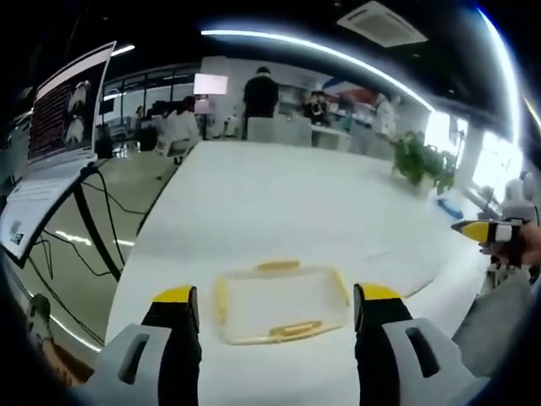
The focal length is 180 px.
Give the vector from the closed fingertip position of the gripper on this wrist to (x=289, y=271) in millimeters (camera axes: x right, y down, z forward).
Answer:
(26, 62, 168)

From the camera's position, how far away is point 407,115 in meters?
3.651

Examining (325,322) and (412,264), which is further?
(412,264)

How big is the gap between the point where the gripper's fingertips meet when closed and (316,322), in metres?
0.112

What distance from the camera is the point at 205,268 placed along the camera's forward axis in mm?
272

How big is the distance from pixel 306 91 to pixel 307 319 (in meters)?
5.114

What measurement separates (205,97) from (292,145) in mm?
2209

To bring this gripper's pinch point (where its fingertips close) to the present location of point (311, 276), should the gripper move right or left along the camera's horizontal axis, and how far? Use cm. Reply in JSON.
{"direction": "right", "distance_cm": 6.4}

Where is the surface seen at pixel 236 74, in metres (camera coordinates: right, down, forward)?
(-1.028, -3.420, 3.706)

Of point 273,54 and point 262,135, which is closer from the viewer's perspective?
point 262,135

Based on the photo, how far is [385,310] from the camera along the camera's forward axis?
70 millimetres

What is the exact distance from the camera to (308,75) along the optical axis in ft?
12.785

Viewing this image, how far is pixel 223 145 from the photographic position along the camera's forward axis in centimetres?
101.5

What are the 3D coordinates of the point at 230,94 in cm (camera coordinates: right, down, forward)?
(-117.5, -286.9, 392.6)

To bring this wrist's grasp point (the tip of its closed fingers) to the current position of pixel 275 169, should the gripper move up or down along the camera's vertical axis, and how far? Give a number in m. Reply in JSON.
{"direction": "up", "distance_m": 0.199}

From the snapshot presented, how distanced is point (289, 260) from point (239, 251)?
0.093 m

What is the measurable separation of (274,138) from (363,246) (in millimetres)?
929

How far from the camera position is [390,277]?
0.281 m

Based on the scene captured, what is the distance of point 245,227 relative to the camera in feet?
1.276

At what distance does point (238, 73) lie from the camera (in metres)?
3.702

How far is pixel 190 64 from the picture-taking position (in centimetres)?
325.6

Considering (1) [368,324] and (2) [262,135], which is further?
(2) [262,135]

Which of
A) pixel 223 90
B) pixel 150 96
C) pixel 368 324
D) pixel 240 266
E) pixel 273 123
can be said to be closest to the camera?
pixel 368 324

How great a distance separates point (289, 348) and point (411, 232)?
490 mm

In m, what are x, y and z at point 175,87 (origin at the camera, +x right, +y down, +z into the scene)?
(-2.620, -3.068, 3.407)

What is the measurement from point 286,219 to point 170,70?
5.305 m

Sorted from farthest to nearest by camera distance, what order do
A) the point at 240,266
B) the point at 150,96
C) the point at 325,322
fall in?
the point at 150,96
the point at 240,266
the point at 325,322
